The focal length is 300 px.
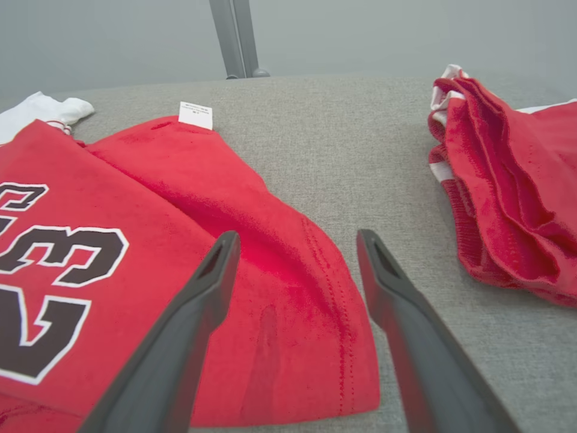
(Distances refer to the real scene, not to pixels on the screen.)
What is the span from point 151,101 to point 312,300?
0.967 feet

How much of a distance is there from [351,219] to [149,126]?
0.174 meters

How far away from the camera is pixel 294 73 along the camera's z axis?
0.662 meters

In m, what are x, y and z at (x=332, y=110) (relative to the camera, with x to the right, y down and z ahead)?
(0.041, -0.101, 0.283)

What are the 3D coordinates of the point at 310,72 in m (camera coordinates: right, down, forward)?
(0.049, -0.323, 0.661)

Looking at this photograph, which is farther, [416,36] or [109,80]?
[109,80]

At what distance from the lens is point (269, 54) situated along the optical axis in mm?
636

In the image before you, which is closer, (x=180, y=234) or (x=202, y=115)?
(x=180, y=234)

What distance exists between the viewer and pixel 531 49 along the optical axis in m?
0.591

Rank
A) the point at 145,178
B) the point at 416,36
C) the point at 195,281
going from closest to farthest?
1. the point at 195,281
2. the point at 145,178
3. the point at 416,36

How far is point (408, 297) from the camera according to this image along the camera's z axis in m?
0.077

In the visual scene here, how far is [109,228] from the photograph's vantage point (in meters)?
0.183

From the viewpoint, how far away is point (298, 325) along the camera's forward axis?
0.146m

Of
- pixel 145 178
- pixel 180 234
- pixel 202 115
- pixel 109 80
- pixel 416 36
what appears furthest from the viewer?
pixel 109 80

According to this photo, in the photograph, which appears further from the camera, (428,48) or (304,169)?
(428,48)

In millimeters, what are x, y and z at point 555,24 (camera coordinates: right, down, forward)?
(523, -376, 550)

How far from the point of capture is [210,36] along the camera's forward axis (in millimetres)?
598

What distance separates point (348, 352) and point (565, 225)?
0.359ft

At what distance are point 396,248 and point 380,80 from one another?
0.760 ft

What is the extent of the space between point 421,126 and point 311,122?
9.7 cm

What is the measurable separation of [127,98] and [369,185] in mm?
298

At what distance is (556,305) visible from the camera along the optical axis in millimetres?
152

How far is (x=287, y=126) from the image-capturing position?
0.875 feet
